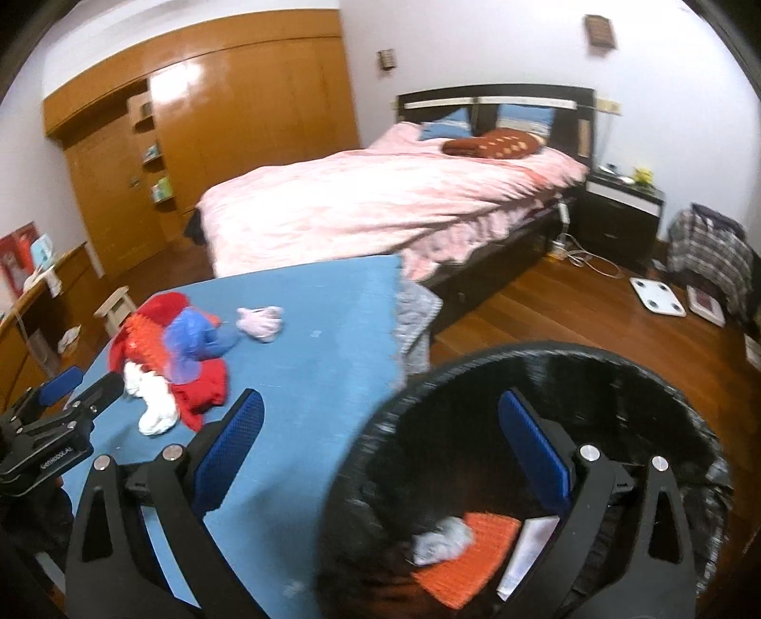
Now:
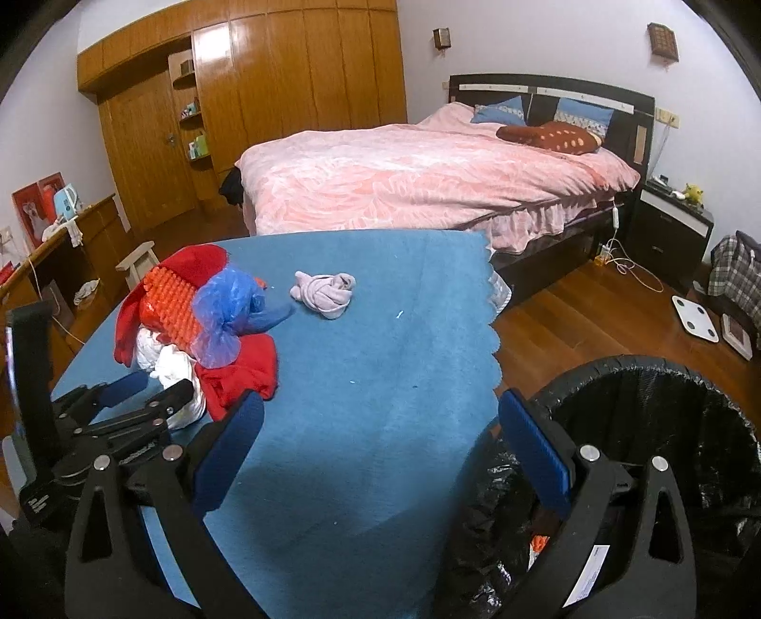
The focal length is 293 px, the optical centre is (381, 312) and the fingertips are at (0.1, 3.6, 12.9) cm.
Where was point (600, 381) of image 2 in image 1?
[482, 368]
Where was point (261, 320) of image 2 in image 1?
[215, 347]
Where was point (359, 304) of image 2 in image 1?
[288, 329]
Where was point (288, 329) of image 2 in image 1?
[236, 353]
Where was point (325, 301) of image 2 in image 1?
[259, 329]
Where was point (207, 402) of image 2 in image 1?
[180, 411]
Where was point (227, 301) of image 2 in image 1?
[187, 335]
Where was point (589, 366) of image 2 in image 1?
[470, 356]
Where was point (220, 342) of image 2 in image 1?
[185, 366]
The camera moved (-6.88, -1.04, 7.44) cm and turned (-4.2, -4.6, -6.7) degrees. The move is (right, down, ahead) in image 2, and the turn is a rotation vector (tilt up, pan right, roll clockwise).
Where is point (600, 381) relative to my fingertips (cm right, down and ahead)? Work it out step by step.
Same point in image 1: (482, 368)
Lens distortion: too large to triangulate
Depth ≈ 17.7 cm
Right of the camera ≈ 17.1 cm
Down from the camera ≈ 5.4 cm
Offset = (right, down, depth) - fingertips = (17.1, 5.4, 17.7) - (0.1, 3.6, 12.9) = (17.0, 1.8, 4.8) cm
Between the fingers? no
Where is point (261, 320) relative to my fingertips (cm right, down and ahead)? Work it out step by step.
Same point in image 1: (215, 347)
Lens distortion: too large to triangulate
Depth ≈ 26.3 cm
Right of the camera ≈ -11.5 cm
Down from the camera ≈ 0.7 cm
Offset = (right, down, depth) - fingertips = (-11.5, 0.7, 26.3) - (0.1, 3.6, 12.9) = (-11.6, -2.9, 13.4) cm
Between the fingers? no
